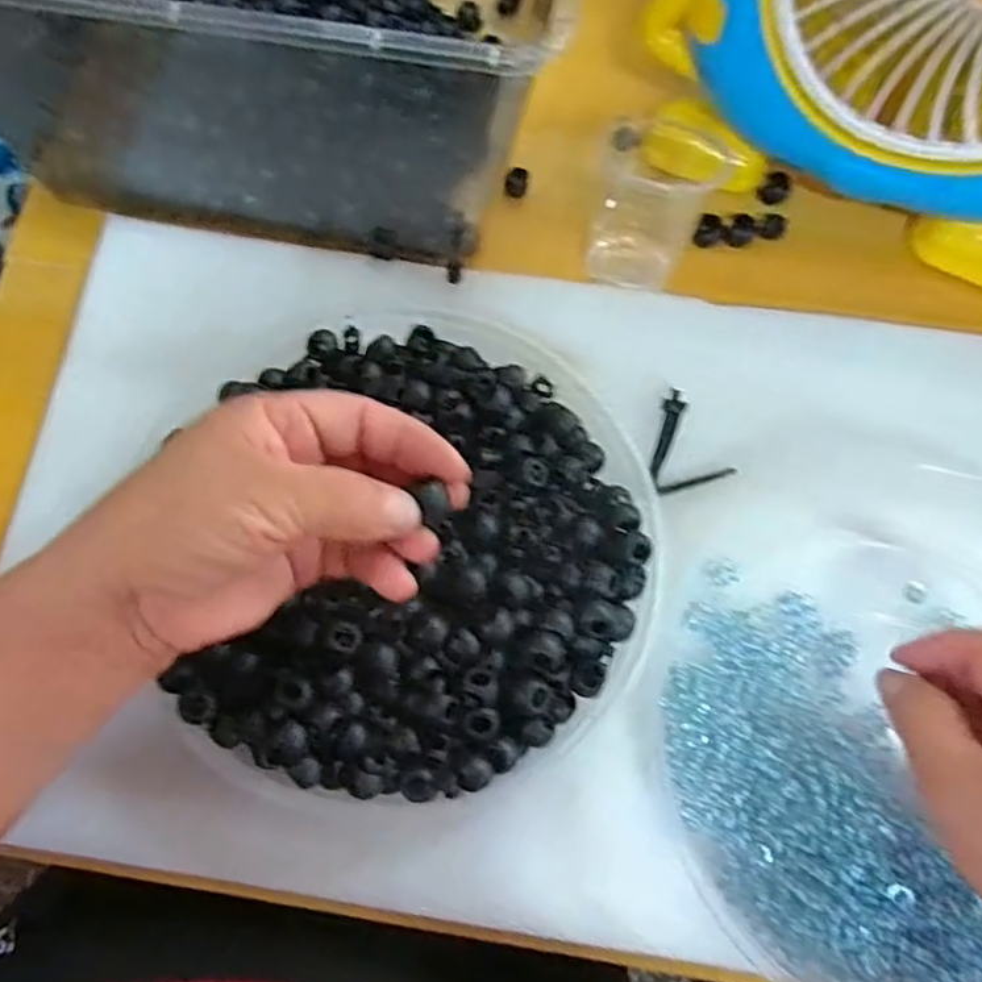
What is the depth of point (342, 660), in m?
0.31
